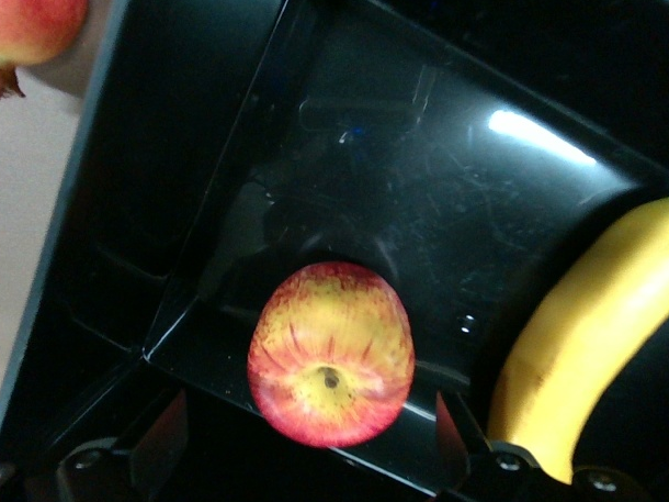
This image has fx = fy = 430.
From where this photo was taken, how far away is the red-and-yellow apple at (331, 352)? Tell me briefly.
The red-and-yellow apple at (331, 352) appears at a camera distance of 15.6 cm.
The banana at (592, 363) closer than point (72, 490)? Answer yes or no.
No
How far back from the lens is the box floor at (423, 193)? Tell me briefly.
The box floor at (423, 193) lies at roughly 20.3 cm from the camera.
What's the depth to point (530, 192)? Tell me briefly.
Along the camera's viewing axis, point (530, 192) is 19.9 cm out.
Which of point (149, 20) or point (564, 338) is the shorter distance from the camera? Tell me briefly.
Comparing how far point (149, 20) and point (564, 338) are from the camera, the nearer is point (149, 20).
